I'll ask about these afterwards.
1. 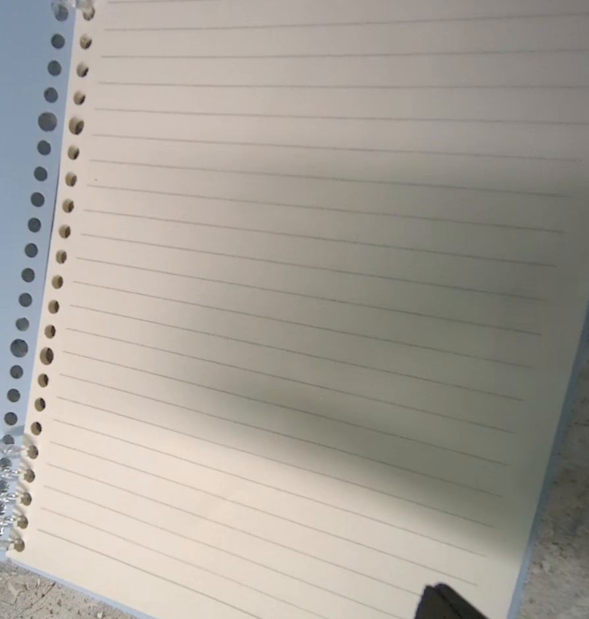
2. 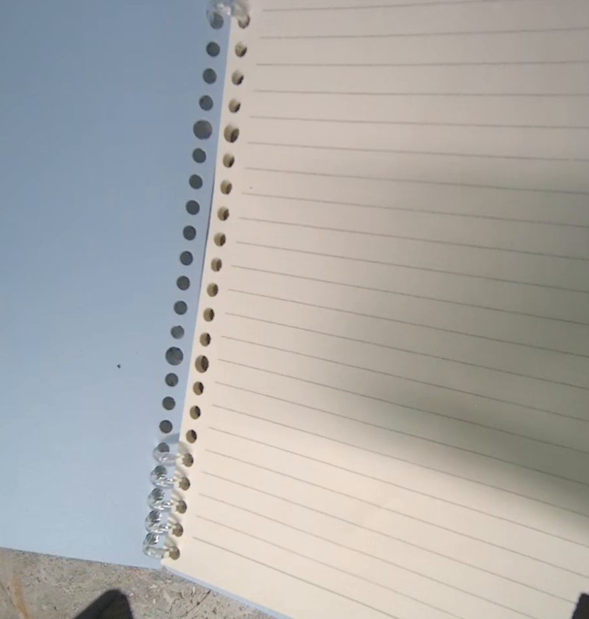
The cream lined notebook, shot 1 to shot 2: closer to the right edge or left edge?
right edge
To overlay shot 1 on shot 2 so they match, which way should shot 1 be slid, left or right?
right
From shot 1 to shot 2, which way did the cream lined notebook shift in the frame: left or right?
right
